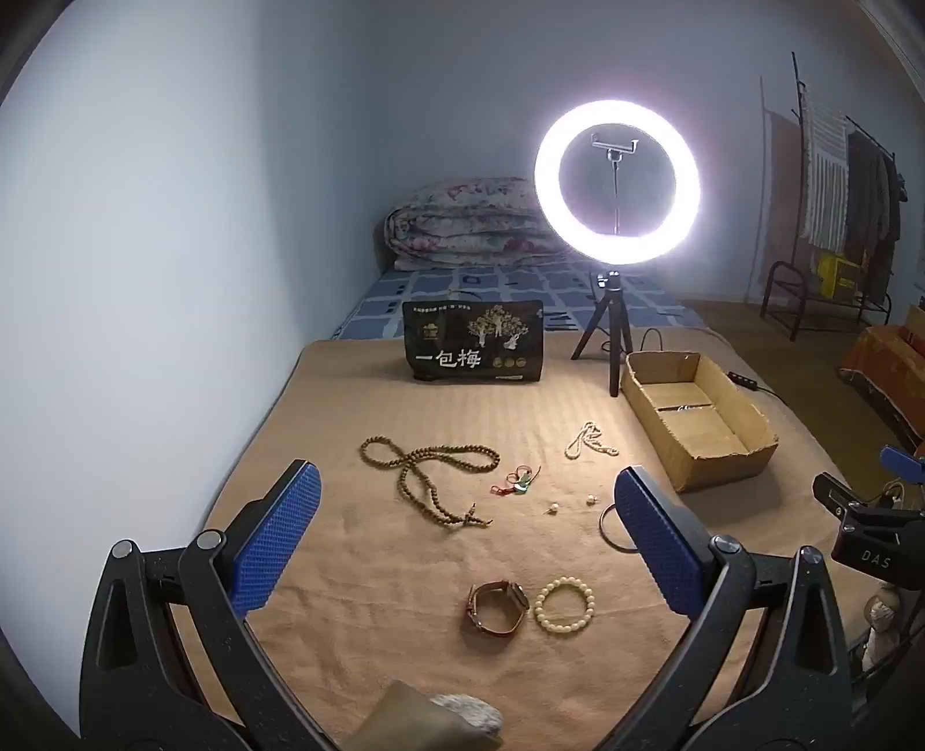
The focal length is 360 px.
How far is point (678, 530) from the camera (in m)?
0.071
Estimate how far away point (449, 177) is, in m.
1.561
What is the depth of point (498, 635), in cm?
25.4
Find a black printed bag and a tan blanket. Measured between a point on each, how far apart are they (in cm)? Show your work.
Black printed bag: at (451, 337), depth: about 60.2 cm
Tan blanket: at (364, 608), depth: about 28.4 cm
Offset across the image: about 29.9 cm
Depth offset = 60.2 - 28.4 = 31.8 cm
Total distance = sqrt(offset across the image^2 + depth offset^2) = sqrt(29.9^2 + 31.8^2) = 43.6 cm
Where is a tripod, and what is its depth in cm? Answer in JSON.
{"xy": [611, 301], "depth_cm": 55.7}
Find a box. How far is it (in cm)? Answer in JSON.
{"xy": [708, 434], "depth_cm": 44.8}
